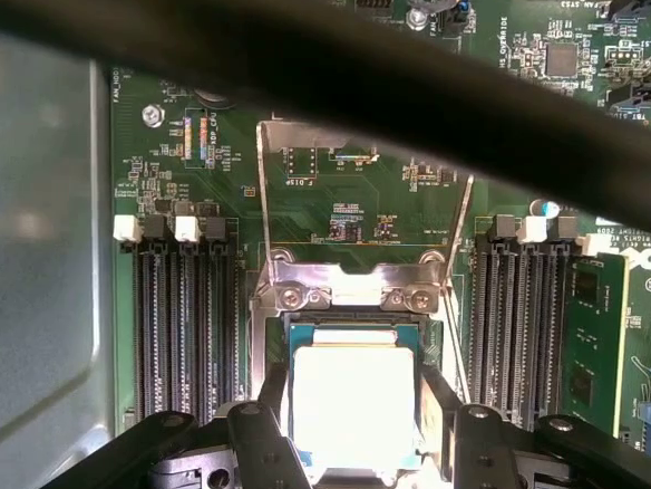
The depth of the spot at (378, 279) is 6 in.
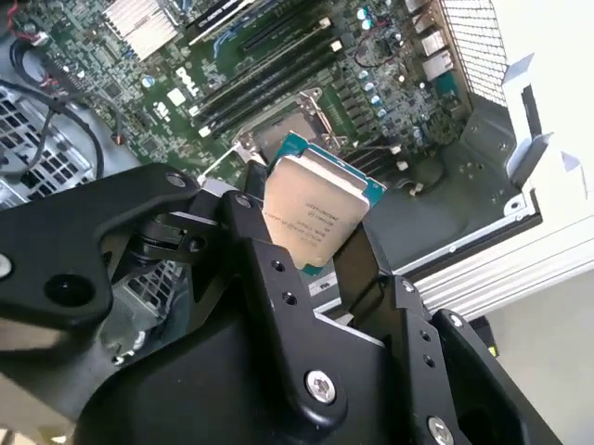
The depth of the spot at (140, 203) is 3 in.
